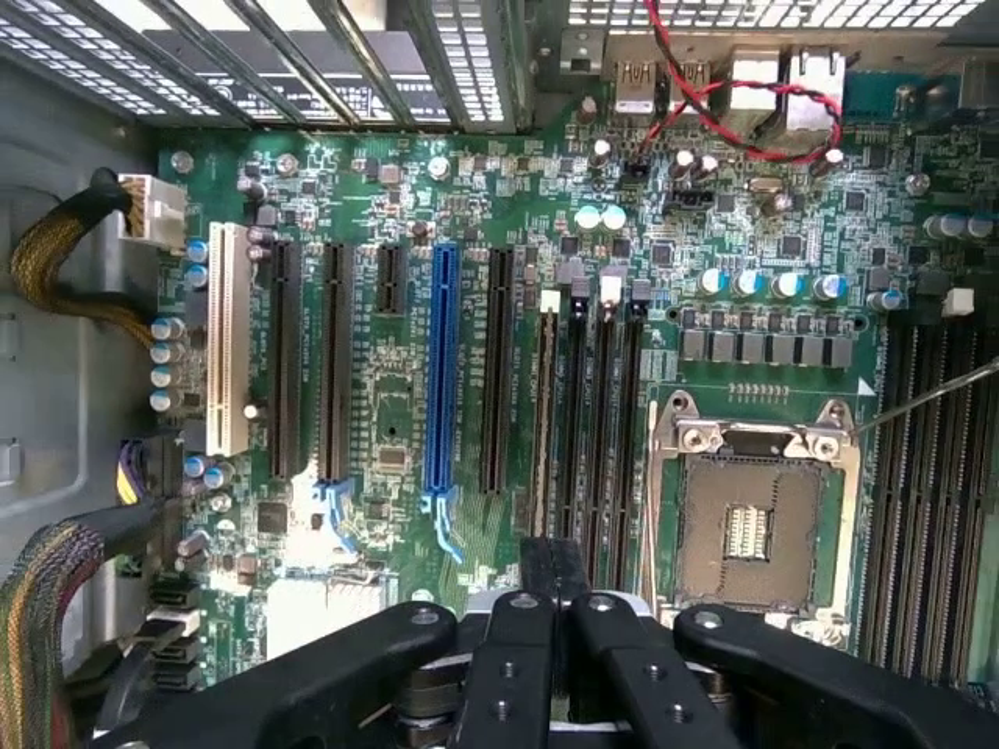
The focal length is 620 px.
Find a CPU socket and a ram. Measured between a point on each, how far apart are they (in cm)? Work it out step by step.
CPU socket: at (753, 521), depth ≈ 22.6 cm
Ram: at (547, 422), depth ≈ 22.8 cm
Offset in the image plane ≈ 8.5 cm
Depth offset = 22.8 - 22.6 = 0.2 cm
Straight-line distance = sqrt(offset in the image plane^2 + depth offset^2) = sqrt(8.5^2 + 0.2^2) = 8.5 cm
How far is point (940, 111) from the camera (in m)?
0.205
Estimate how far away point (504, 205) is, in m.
0.226
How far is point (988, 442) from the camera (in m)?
0.218
